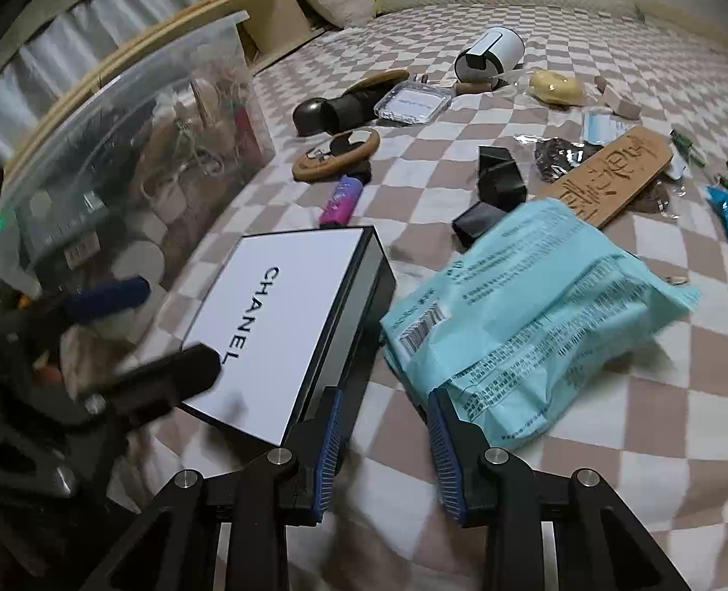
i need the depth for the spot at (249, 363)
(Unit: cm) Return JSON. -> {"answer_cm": 13.5}
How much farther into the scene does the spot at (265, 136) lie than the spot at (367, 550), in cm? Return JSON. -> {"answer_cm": 25.0}
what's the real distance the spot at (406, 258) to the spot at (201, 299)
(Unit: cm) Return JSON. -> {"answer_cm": 17.5}
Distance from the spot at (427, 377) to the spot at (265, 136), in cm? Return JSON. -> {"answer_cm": 36.7}
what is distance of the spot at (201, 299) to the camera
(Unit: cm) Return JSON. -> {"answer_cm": 24.7}
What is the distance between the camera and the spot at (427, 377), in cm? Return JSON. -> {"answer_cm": 12.4}
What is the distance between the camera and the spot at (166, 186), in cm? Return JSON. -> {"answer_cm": 25.4}
